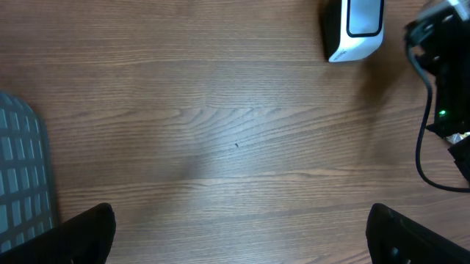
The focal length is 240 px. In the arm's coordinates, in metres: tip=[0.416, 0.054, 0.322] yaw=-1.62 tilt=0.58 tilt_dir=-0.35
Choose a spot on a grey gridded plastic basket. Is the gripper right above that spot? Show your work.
Grey gridded plastic basket: pixel (28, 207)
Where the gripper would land: (198, 169)
Offset right in the picture ≈ -0.205 m
Offset up in the picture ≈ -0.041 m
Picture right, in the arm's axes = (cos(yaw), sin(yaw)) = (cos(-1.62), sin(-1.62)) = (-0.049, -0.999)
Picture up, in the arm's axes = (-sin(yaw), cos(yaw)) = (0.999, -0.049)
Move = offset right * picture right + offset up * picture up = -0.205 * (-0.049, -0.999) + (-0.041) * (0.999, -0.049) = (-0.031, 0.207) m
Target = tip + move = (0.416, 0.054) + (-0.031, 0.207) = (0.385, 0.261) m
Distance to move = sqrt((-0.031)^2 + 0.207^2) = 0.209 m
Lined up (within 0.02 m)? 0.209 >= 0.02, so no
